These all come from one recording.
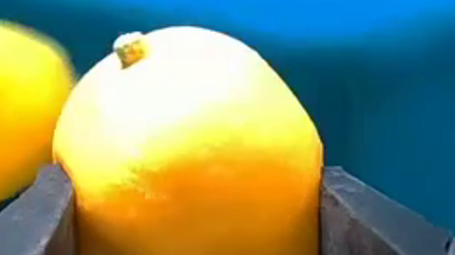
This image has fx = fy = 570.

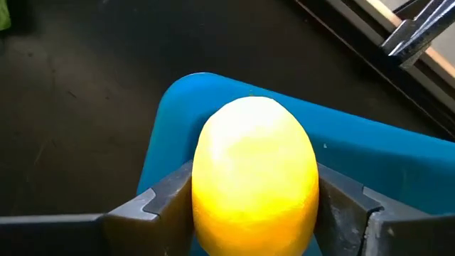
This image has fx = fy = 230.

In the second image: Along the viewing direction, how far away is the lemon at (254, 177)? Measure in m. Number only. 0.080
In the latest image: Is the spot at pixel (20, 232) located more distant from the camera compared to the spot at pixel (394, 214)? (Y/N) N
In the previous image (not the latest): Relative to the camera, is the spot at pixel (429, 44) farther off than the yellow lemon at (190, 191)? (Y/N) Y
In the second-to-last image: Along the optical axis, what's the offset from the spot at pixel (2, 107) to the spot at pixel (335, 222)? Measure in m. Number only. -0.042
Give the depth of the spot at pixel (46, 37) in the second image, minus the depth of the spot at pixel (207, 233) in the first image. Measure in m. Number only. 0.069
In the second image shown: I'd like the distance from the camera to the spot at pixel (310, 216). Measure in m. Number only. 0.078
